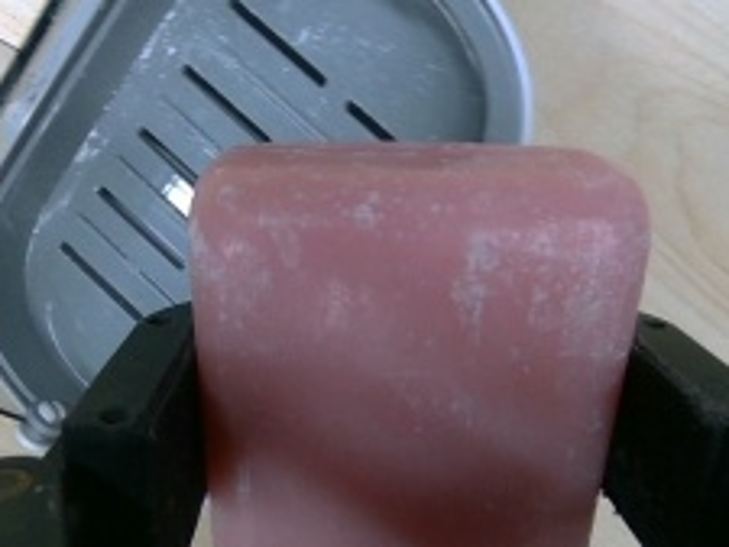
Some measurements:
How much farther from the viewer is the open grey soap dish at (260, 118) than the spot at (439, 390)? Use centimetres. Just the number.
8.0
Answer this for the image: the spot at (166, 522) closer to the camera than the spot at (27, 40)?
Yes.
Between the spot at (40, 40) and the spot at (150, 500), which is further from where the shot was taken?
spot at (40, 40)
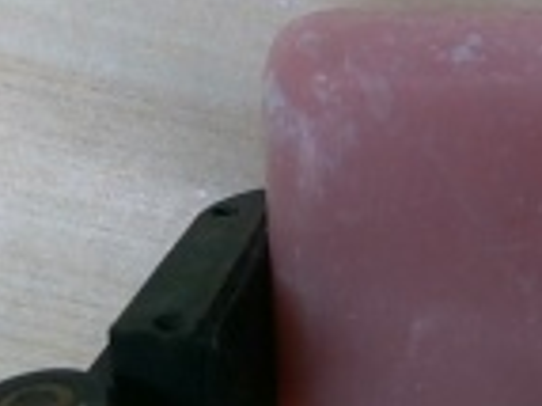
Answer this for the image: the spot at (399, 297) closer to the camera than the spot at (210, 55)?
Yes.
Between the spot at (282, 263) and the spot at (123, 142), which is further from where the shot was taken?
spot at (123, 142)
